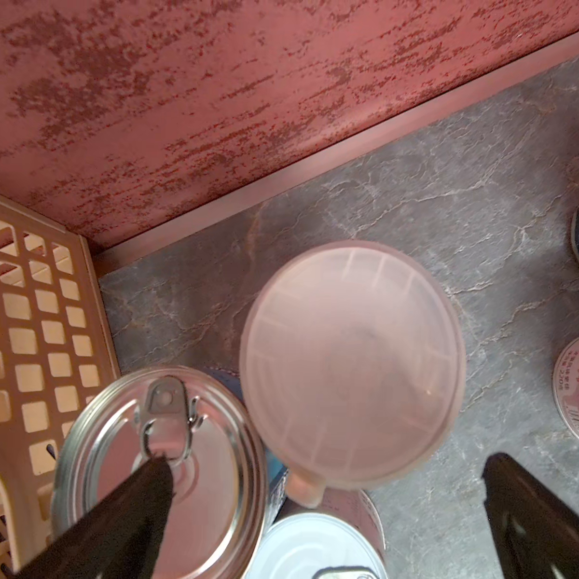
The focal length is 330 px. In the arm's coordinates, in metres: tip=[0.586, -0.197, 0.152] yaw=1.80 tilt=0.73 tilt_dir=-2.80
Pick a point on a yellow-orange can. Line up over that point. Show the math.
Yellow-orange can: pixel (351, 365)
Going straight down, the gripper lands at: (327, 471)
Offset right in the image ≈ 0.009 m
Offset up in the image ≈ 0.028 m
Image right, in the arm's axes = (cos(yaw), sin(yaw)) = (cos(1.80), sin(1.80)) = (-0.227, 0.974)
Image up, in the arm's axes = (-sin(yaw), cos(yaw)) = (-0.974, -0.227)
Move = offset right × image right + offset up × image up = 0.009 × (-0.227, 0.974) + 0.028 × (-0.974, -0.227) = (-0.029, 0.002) m
Goal = tip + move = (0.586, -0.197) + (-0.029, 0.002) = (0.557, -0.195) m
Distance to move = √((-0.029)² + 0.002²) = 0.029 m
Lined up already (within 0.02 m)? 0.029 ≥ 0.02, so no
